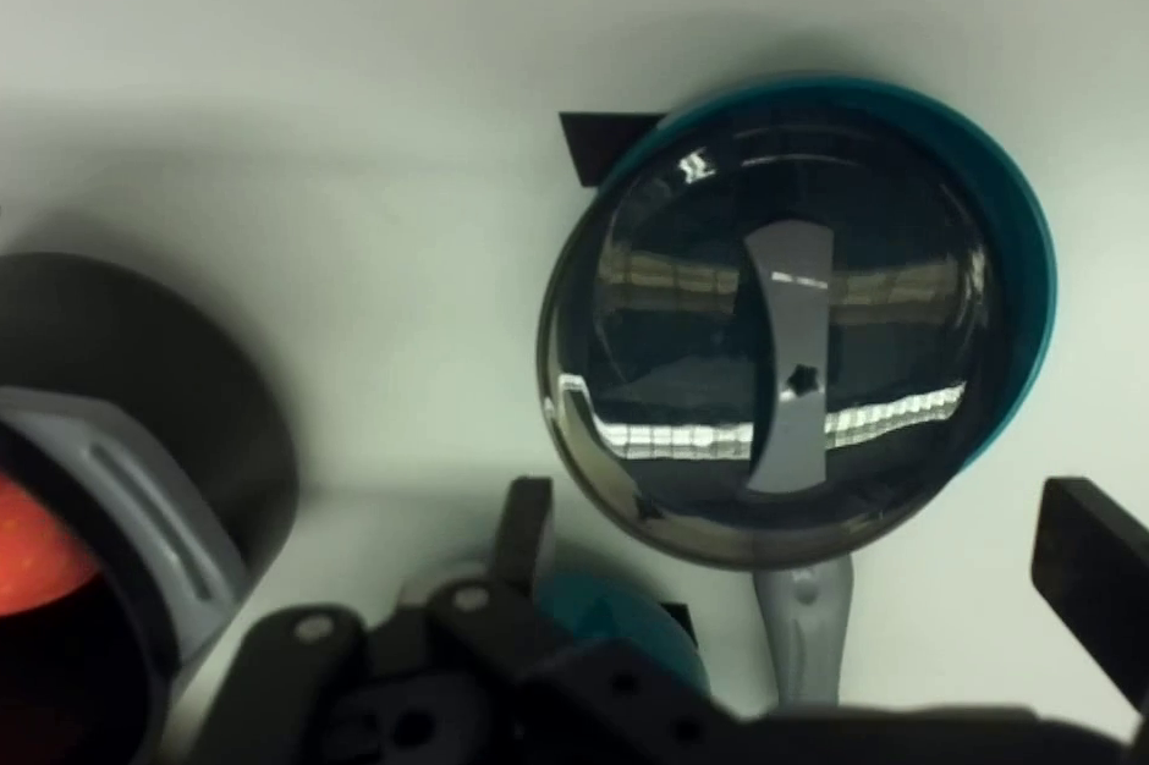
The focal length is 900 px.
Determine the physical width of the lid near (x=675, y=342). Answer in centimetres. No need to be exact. roughly 12 cm
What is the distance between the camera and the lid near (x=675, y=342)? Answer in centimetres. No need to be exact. roughly 21 cm
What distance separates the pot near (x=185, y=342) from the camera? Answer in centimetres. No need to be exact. roughly 22 cm
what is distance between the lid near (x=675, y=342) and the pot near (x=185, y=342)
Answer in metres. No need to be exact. roughly 0.12 m
